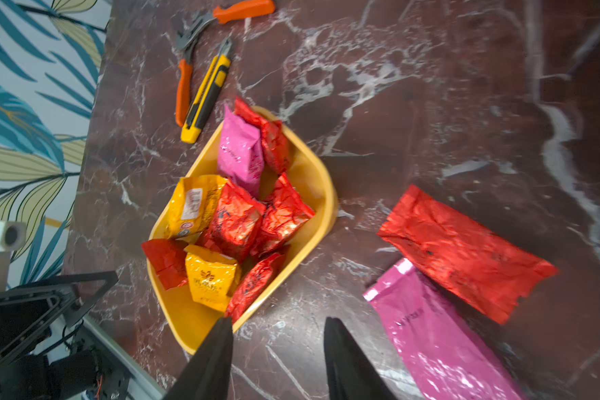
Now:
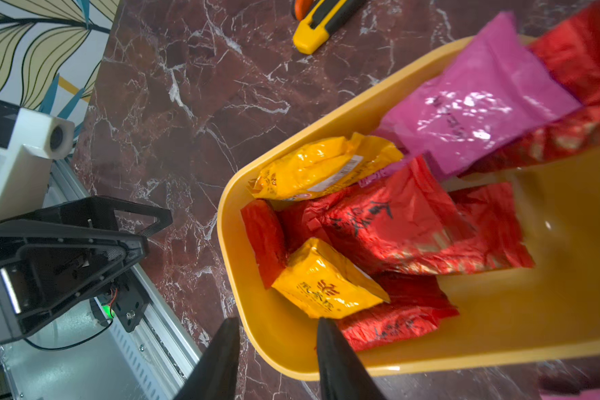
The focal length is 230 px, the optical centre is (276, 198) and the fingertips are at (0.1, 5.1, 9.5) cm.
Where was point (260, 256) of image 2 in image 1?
[160, 270]
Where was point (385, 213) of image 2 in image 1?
[227, 215]
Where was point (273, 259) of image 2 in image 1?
[173, 271]
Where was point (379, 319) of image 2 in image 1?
[243, 283]
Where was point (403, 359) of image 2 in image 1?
[258, 299]
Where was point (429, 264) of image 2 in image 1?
[273, 237]
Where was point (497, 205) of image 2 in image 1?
[285, 186]
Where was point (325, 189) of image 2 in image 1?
[199, 216]
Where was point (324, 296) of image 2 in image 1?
[209, 282]
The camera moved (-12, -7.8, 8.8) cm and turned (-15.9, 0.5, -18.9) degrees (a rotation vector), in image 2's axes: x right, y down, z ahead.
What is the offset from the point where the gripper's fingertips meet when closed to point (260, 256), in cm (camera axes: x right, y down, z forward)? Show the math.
In image 1: (160, 270)
Lens distortion: small
Without the rotation = (160, 270) rotated by (15.9, -0.5, 18.9) degrees = (154, 165)
Shift in x = 154 - 260 = -106 px
Pixels from centre = 154 - 276 = -122 px
Depth = (focal length * move right - pixels from centre * move ahead) / shift = (230 * (-12) - (-122) * 8.8) / (-106) = (-2760 - (-1073.6)) / (-106) = -1686.4 / (-106) = 15.9 cm
Right of the camera: about -1.1 cm
Down from the camera: about 3.7 cm
Offset = (right, down, depth) - fingertips = (-1.1, 3.7, 15.9) - (0.1, 5.1, 9.5) = (-1.2, -1.4, 6.4) cm
Between the fingers? no
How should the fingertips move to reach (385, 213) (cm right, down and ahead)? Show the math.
In image 1: (227, 215)
Lens distortion: small
Without the rotation = (227, 215) rotated by (15.9, -0.5, 18.9) degrees = (231, 134)
Shift in x = 231 - 385 = -154 px
Pixels from centre = 231 - 276 = -45 px
Depth = (focal length * move right - pixels from centre * move ahead) / shift = (230 * (-12) - (-45) * 8.8) / (-154) = (-2760 - (-396)) / (-154) = -2364 / (-154) = 15.4 cm
Right of the camera = (x - centre x) * depth / focal length = (385 - 276) * 15.4 / 230 = 7.3 cm
Down from the camera = (y - centre y) * depth / focal length = (213 - 198) * 15.4 / 230 = 1.0 cm
Offset = (right, down, depth) - fingertips = (7.3, 1.0, 15.4) - (0.1, 5.1, 9.5) = (7.2, -4.1, 5.9) cm
Between the fingers? no
